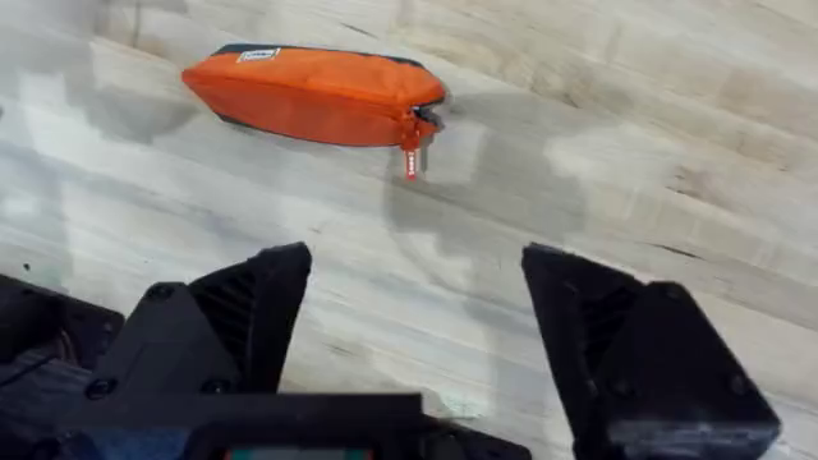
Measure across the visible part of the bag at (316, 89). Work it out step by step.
True span ≈ 21.0 cm
Endpoints: (210, 56), (438, 128)
Apparent span = √((438 − 210)² + (128 − 56)²) = 239 px
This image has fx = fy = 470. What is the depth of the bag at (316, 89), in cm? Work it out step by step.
Distance from the camera = focal length × true span / apparent span = 470 × 21.0 / 239 = 41.3 cm
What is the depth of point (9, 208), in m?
0.513
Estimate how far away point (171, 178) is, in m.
0.500
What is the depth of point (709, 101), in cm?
46.5
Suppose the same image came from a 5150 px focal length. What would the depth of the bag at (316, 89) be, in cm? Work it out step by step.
Distance from the camera = focal length × true span / apparent span = 5150 × 21.0 / 239 = 452.5 cm
